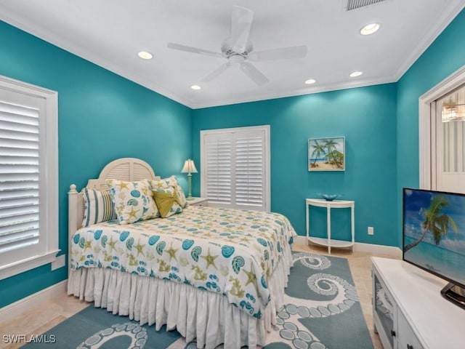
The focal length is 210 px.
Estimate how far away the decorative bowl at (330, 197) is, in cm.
347.7
